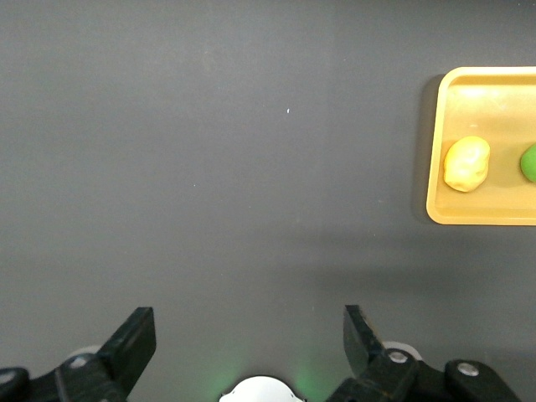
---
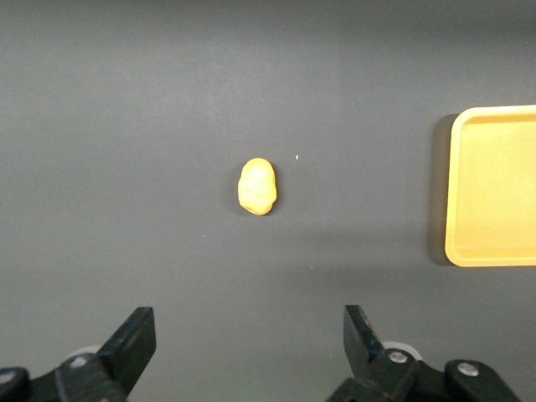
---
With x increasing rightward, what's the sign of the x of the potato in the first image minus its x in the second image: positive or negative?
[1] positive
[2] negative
1
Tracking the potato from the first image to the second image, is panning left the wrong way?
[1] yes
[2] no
2
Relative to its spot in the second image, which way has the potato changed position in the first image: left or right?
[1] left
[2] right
2
